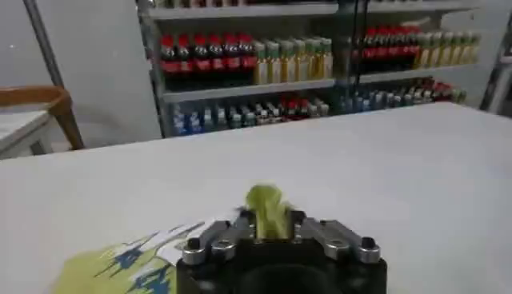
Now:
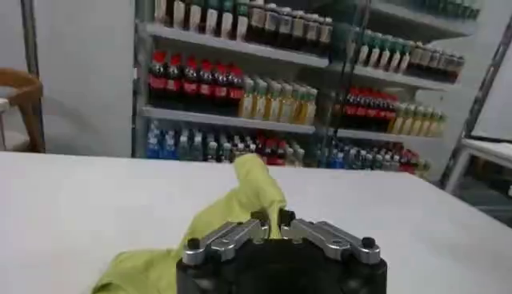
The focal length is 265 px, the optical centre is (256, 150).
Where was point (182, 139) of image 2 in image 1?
[206, 117]
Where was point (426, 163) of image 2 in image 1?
[462, 93]
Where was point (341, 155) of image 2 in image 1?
[367, 102]
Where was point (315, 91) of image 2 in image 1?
[329, 41]
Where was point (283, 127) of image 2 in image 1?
[303, 85]
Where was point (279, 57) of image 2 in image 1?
[285, 12]
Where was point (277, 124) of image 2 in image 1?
[296, 83]
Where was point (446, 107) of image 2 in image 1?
[478, 26]
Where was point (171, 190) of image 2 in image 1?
[211, 161]
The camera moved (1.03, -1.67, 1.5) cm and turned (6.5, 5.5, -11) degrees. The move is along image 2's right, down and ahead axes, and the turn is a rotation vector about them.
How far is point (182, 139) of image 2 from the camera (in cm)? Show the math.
Same point in image 1: (206, 117)
Lens distortion: small
Corrected for the turn = (206, 117) rotated by (-6.5, -5.5, 11) degrees = (184, 135)
Parallax in y = 135 - 139 = -4 px, too small to triangulate
Estimated depth ≈ 129.1 cm
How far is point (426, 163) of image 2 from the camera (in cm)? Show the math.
Same point in image 1: (462, 93)
Lens distortion: small
Corrected for the turn = (462, 93) rotated by (-6.5, -5.5, 11) degrees = (426, 161)
Parallax in y = 161 - 163 = -2 px, too small to triangulate
Estimated depth ≈ 183.4 cm
